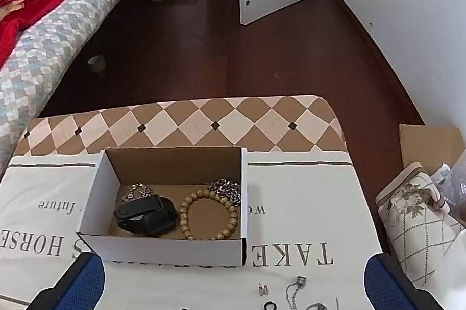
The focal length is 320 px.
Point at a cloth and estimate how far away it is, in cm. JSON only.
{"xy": [16, 13], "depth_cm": 85.9}
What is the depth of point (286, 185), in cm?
41.7
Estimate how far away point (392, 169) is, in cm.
99.9
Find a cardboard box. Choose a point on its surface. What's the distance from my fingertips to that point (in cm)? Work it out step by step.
Where the fingertips would meet: at (236, 252), depth ≈ 12.9 cm
Cardboard box: at (172, 172), depth ≈ 40.2 cm
Forward = object depth - fingertip depth = 40.2 - 12.9 = 27.3 cm
Right of the fingertips ≈ -8.0 cm
Down from the fingertips ≈ -2.9 cm
Straight-line distance = sqrt(forward^2 + right^2 + down^2) = sqrt(27.3^2 + (-8.0)^2 + (-2.9)^2) = 28.6 cm
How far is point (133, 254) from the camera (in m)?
0.329
